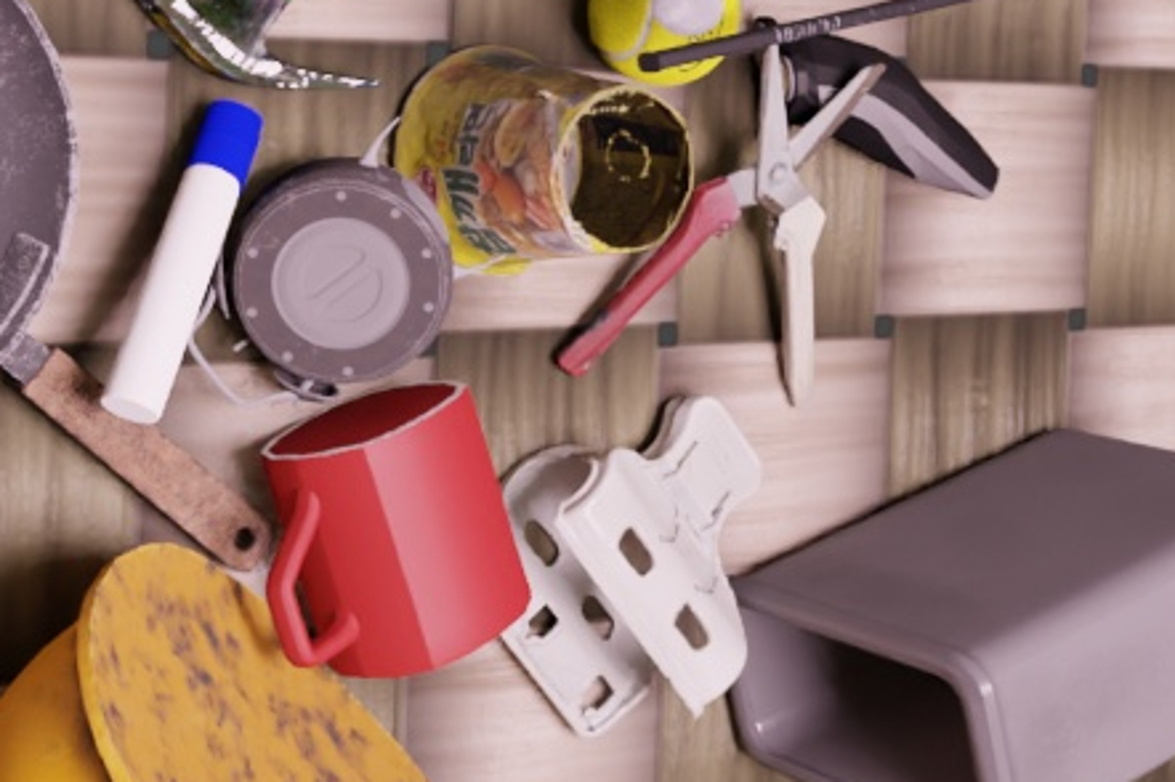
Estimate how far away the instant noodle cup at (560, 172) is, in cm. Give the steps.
Edges: (390, 159), (694, 159)
True size ≈ 12.7 cm
Size in the image = 694 - 390 = 304 px
Focal length ≈ 2440 px
Depth = focal length * true size / size in the image = 2440 * 12.7 / 304 = 101.9 cm
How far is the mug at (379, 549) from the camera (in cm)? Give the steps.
Edges: (398, 384), (398, 677)
True size ≈ 11.9 cm
Size in the image = 677 - 384 = 293 px
Depth = focal length * true size / size in the image = 2440 * 11.9 / 293 = 99.1 cm
